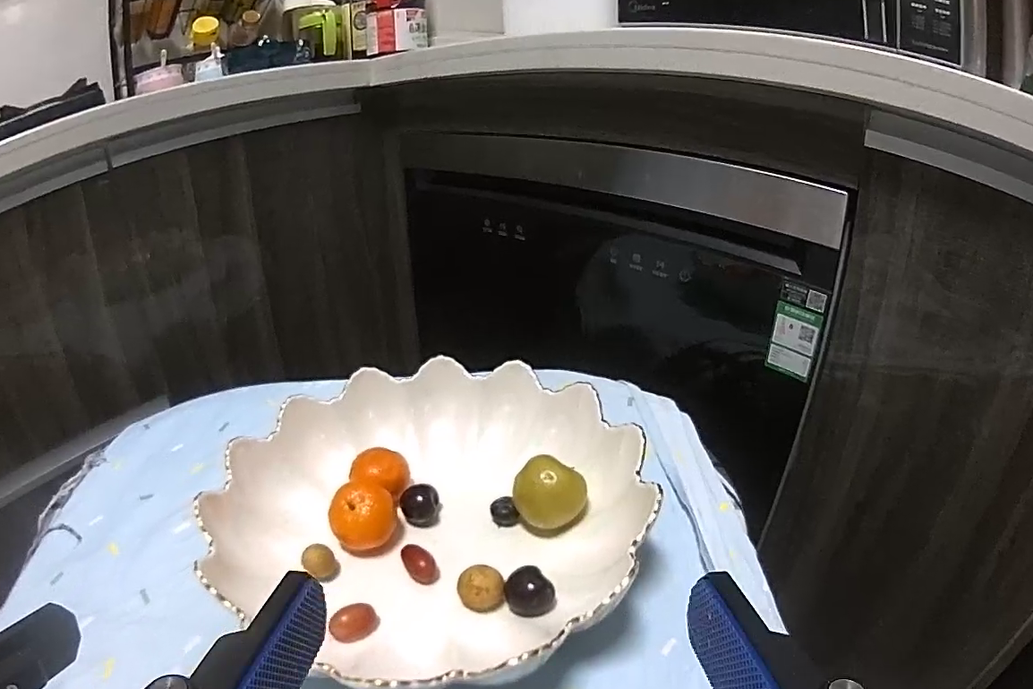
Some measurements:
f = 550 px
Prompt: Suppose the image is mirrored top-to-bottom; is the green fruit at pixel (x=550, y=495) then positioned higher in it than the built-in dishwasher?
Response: yes

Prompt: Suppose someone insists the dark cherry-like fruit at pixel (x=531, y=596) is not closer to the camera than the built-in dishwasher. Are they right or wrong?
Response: wrong

